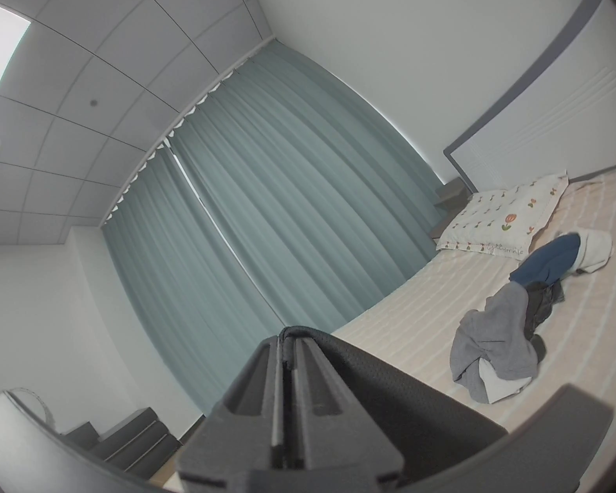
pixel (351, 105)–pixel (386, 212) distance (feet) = 3.1
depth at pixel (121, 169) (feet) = 5.3
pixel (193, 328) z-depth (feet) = 5.8
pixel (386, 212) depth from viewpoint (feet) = 4.9
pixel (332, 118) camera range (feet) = 5.0
